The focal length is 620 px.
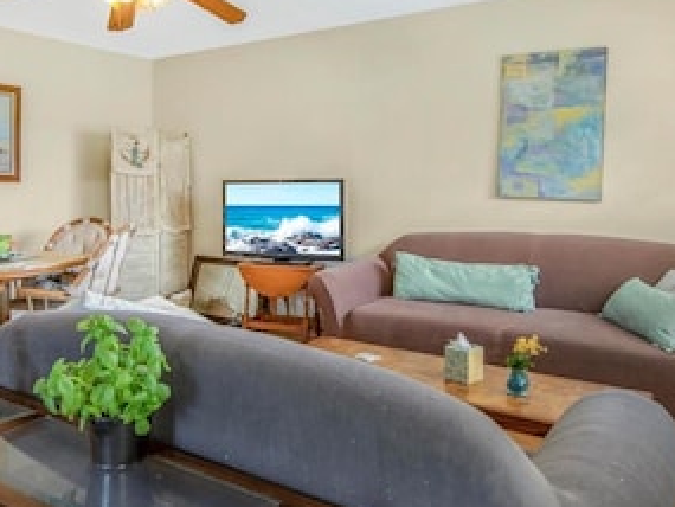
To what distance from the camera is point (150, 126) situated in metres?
5.78

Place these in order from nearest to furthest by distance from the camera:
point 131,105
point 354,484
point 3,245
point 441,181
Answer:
point 354,484
point 3,245
point 441,181
point 131,105

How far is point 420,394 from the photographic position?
3.52 feet

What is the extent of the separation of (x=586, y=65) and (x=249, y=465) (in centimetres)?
346

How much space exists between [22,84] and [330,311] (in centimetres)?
310

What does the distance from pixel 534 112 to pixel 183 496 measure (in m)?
3.51

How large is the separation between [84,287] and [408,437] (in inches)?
109

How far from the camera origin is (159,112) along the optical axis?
576 cm

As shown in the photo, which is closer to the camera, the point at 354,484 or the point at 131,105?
the point at 354,484

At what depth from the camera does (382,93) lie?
4559mm

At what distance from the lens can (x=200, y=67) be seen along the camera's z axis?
544 cm

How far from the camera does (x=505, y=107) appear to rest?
4.08 m

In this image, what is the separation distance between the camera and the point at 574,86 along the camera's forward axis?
12.7 feet

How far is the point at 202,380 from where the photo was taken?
125 centimetres

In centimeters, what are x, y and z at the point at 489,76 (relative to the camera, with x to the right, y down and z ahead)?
(99, -120, 414)

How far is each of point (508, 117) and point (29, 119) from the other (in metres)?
3.64

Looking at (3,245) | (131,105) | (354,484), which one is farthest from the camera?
(131,105)

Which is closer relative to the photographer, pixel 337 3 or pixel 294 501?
pixel 294 501

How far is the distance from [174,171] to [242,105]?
89 centimetres

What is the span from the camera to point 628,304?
10.9ft

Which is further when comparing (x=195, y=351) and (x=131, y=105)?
(x=131, y=105)

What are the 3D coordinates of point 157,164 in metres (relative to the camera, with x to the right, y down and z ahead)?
(-1.64, -0.82, 5.38)

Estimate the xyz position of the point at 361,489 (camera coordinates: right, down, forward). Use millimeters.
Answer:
(31, 381, 1077)
